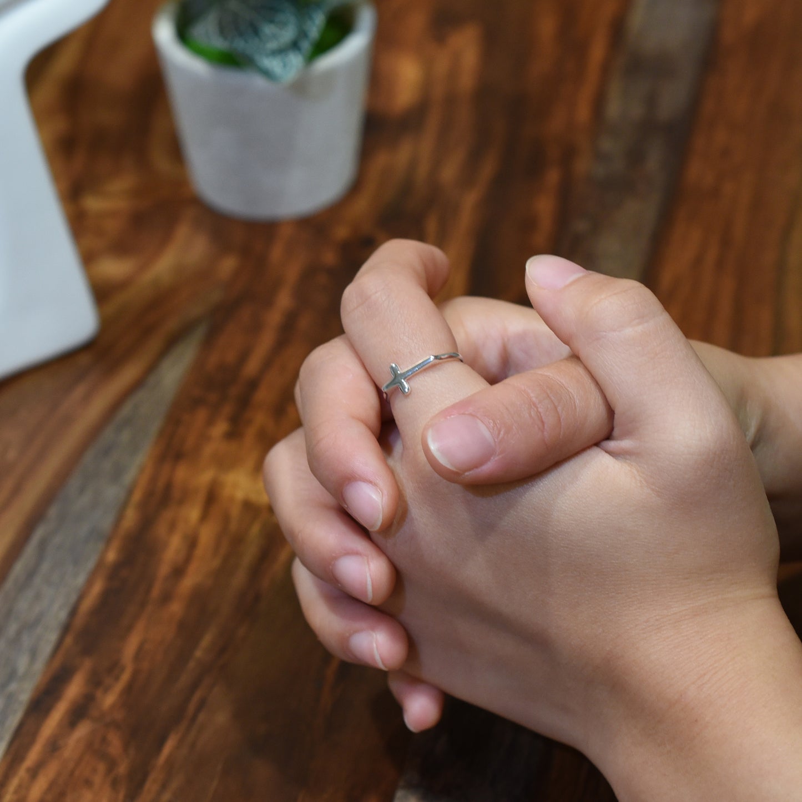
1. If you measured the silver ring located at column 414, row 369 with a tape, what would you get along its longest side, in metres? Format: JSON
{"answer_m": 0.018}
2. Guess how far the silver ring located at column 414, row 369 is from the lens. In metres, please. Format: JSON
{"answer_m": 0.295}
